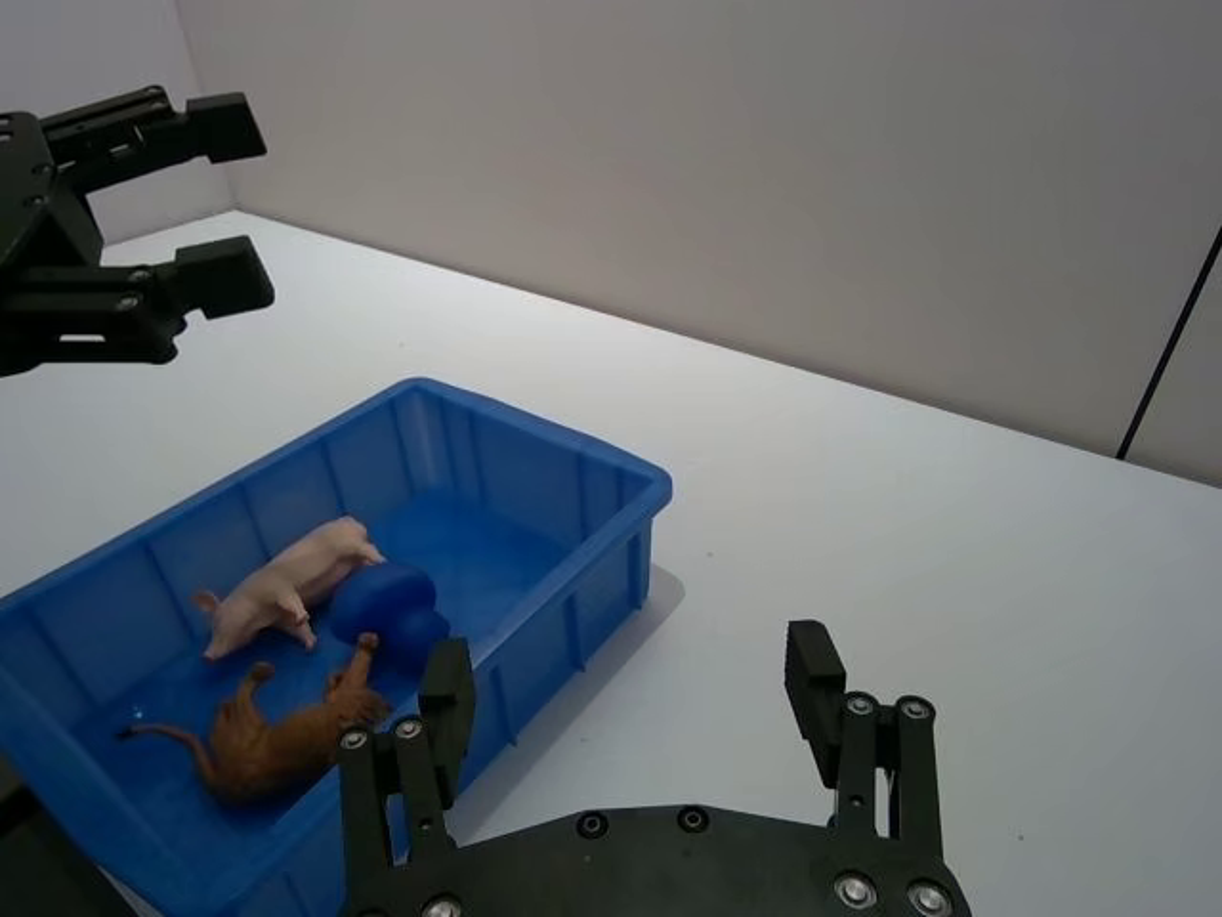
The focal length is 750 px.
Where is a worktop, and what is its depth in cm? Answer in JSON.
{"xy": [991, 572], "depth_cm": 39.0}
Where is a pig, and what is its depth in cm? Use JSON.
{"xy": [291, 579], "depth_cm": 35.4}
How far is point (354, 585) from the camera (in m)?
0.335
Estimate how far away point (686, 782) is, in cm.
30.0
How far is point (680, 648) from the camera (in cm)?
35.5
